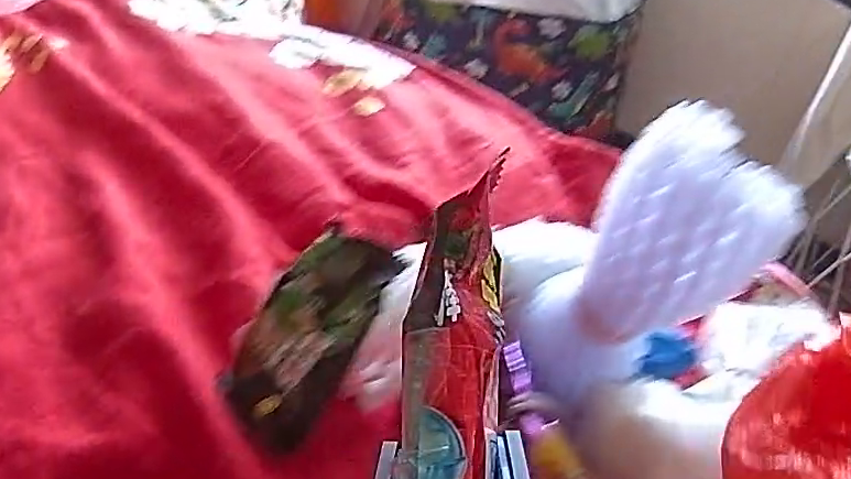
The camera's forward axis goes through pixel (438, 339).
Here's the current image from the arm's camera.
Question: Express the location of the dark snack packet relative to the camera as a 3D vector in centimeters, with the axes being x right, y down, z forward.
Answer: (-4.0, 1.1, 21.5)

